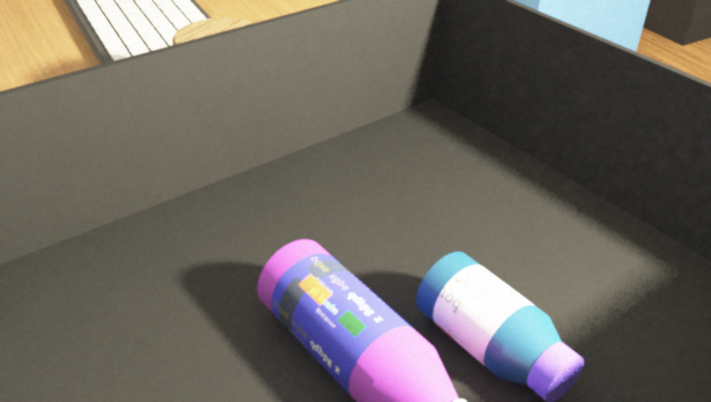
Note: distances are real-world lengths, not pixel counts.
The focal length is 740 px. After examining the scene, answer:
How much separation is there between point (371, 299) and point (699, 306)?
0.222m

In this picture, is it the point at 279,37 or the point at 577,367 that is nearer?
the point at 577,367

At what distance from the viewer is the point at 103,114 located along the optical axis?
0.482 m

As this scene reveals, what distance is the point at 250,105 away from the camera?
21.81 inches

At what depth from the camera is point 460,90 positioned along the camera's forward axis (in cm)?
65.1

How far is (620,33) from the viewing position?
5.214 feet

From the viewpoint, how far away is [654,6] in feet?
8.062

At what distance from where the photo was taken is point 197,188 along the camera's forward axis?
1.842 ft

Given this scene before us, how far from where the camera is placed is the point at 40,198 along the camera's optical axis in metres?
0.483

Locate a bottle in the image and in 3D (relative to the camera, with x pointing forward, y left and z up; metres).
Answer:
(498, 326), at (0.401, -0.078, -0.068)

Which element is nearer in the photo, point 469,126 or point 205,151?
point 205,151

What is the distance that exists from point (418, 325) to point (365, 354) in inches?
3.30

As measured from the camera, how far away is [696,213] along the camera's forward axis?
19.89 inches

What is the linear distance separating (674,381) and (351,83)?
0.331 metres

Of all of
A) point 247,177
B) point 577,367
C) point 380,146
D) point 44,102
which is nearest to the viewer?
point 577,367

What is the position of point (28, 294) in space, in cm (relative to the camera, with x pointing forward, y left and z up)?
(46.7, 20.7, -5.9)

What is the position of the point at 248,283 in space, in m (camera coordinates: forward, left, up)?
(0.480, 0.069, -0.054)

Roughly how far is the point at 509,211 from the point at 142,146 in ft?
0.882
